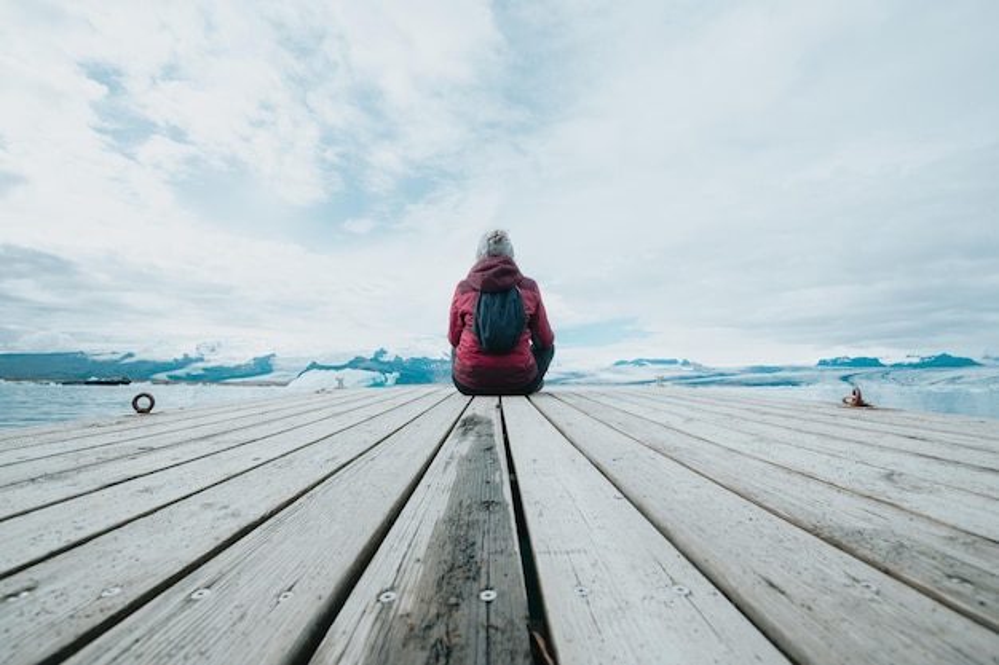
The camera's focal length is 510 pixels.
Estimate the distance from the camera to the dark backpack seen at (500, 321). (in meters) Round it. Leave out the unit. 2.7
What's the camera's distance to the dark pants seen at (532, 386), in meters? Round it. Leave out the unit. 2.9
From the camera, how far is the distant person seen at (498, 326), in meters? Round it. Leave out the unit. 2.7
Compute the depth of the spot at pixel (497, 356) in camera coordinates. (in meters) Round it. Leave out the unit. 2.8
